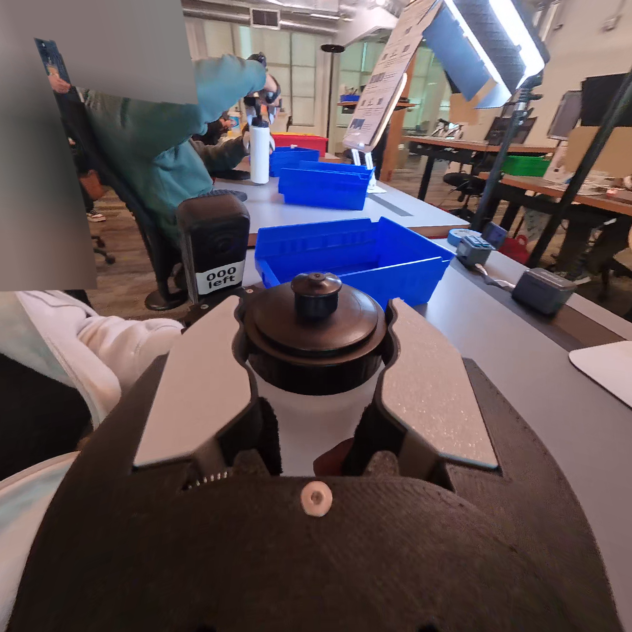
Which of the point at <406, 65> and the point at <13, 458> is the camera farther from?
The point at <406, 65>.

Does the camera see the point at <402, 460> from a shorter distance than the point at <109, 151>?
Yes.

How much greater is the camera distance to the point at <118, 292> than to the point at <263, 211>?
About 95.7 centimeters.

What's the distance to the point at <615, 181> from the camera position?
About 148.7 centimeters.

